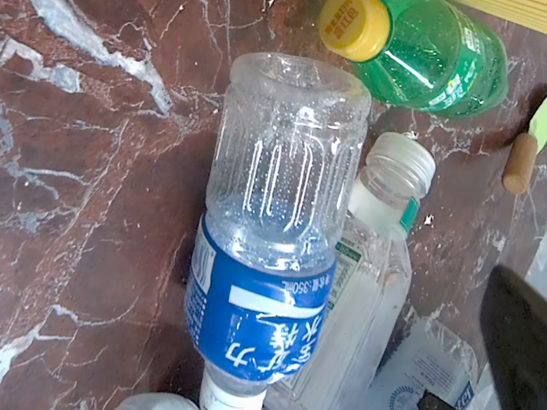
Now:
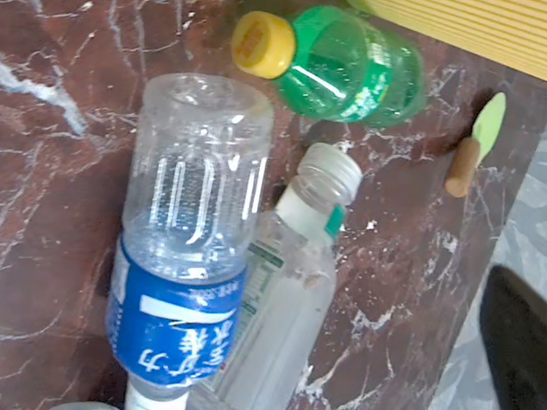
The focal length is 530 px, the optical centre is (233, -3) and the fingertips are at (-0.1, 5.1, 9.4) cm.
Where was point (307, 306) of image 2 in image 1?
[384, 303]
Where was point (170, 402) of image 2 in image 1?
[249, 398]
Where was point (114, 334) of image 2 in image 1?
[197, 324]
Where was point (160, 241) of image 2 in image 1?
[252, 229]
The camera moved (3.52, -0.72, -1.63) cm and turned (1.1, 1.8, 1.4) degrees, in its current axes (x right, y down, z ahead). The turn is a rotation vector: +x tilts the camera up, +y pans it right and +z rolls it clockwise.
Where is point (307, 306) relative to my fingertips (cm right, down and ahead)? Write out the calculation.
In image 1: (384, 303)
Lens distortion: small
Without the rotation = (384, 303) rotated by (-1.1, -1.8, -1.4) degrees = (375, 310)
Parallax in x = 375 - 307 = 68 px
Pixels from centre = 375 - 233 = 142 px
Depth = (focal length · move right - pixels from centre · move ahead) / parallax = (530 · 3.52 - 142 · (-1.63)) / 68 = (1865.6 - (-231.46)) / 68 = 2097.06 / 68 = 30.8 cm
Right of the camera ≈ 4.3 cm
Down from the camera ≈ 16.8 cm
From the fingertips = (right, down, depth) - fingertips = (4.3, 16.8, 30.8) - (-0.1, 5.1, 9.4) = (4.4, 11.7, 21.4) cm
Is that point where the fingertips would close? no
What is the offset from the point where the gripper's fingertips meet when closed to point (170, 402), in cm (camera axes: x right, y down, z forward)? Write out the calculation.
In image 1: (249, 398)
Lens distortion: small
Without the rotation = (249, 398) rotated by (-1.1, -1.8, -1.4) degrees = (243, 414)
Parallax in x = 243 - 170 = 73 px
Pixels from centre = 243 - 233 = 10 px
Depth = (focal length · move right - pixels from centre · move ahead) / parallax = (530 · 3.52 - 10 · (-1.63)) / 73 = (1865.6 - (-16.3)) / 73 = 1881.9 / 73 = 25.8 cm
Right of the camera ≈ -3.1 cm
Down from the camera ≈ 18.5 cm
From the fingertips = (right, down, depth) - fingertips = (-3.1, 18.5, 25.8) - (-0.1, 5.1, 9.4) = (-3.0, 13.4, 16.4) cm
Is that point where the fingertips would close? no
